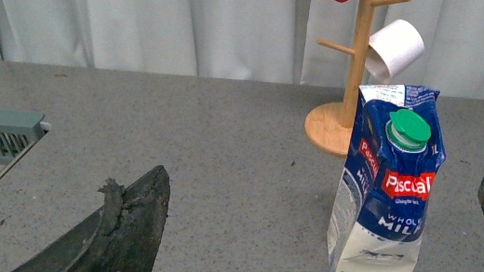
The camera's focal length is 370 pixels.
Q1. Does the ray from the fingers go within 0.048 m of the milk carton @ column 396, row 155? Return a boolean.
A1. False

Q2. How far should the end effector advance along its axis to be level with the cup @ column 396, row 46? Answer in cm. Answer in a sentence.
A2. The remaining forward travel before the fingers are even with the cup @ column 396, row 46 is 40.5 cm.

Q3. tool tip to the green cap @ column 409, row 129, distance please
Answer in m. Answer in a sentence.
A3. The distance separating the green cap @ column 409, row 129 from the fingertips is 0.185 m.

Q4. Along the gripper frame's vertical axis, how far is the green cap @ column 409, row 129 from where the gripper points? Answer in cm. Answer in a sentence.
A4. The gripper's vertical error to the green cap @ column 409, row 129, expressed in its own frame, is 7.9 cm down.

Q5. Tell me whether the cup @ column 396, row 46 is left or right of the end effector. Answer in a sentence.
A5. To center on the cup @ column 396, row 46, the arm must translate right.

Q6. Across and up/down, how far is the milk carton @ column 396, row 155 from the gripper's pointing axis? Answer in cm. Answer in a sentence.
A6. To line the gripper up with the milk carton @ column 396, row 155 in its own frame, it should move 7.0 cm right and 9.7 cm down.

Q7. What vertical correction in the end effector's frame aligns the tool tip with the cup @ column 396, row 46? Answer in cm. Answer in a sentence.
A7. For the arm to point straight at the cup @ column 396, row 46, its up/down shift in the gripper's own frame is 10.8 cm down.

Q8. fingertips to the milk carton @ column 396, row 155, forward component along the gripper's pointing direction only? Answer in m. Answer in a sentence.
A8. The milk carton @ column 396, row 155 lies ahead of the gripper tips, along the gripper axis, by 0.142 m.

